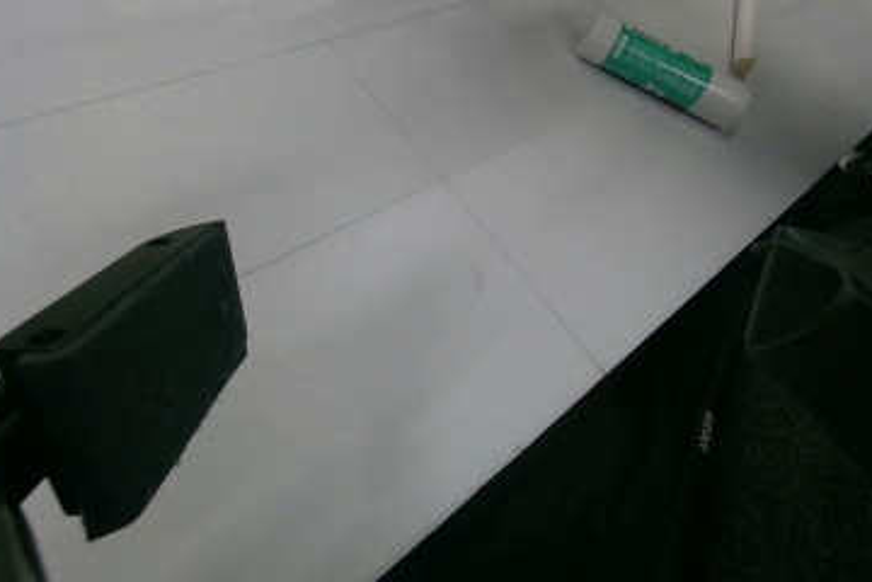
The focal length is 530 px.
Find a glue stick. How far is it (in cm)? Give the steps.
Location: (618, 49)
Edge pixels: (589, 33), (742, 112)
Span in pixels = √((742 − 589)² + (112 − 33)²) = 172 px
Physical span ≈ 9.6 cm
Distance = focal length × physical span ÷ span in pixels = 530 × 9.6 ÷ 172 = 29.6 cm
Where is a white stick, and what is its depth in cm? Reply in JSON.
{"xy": [744, 56], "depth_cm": 33.3}
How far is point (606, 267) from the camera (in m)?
0.233
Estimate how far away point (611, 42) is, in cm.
28.2
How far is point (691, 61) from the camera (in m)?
0.286
